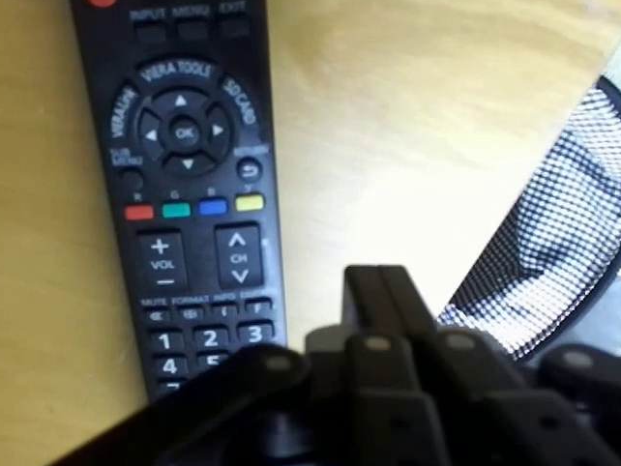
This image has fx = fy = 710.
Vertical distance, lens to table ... 0.206 meters.
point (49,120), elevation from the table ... 0.000 meters.
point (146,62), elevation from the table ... 0.020 meters.
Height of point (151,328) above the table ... 0.019 meters.
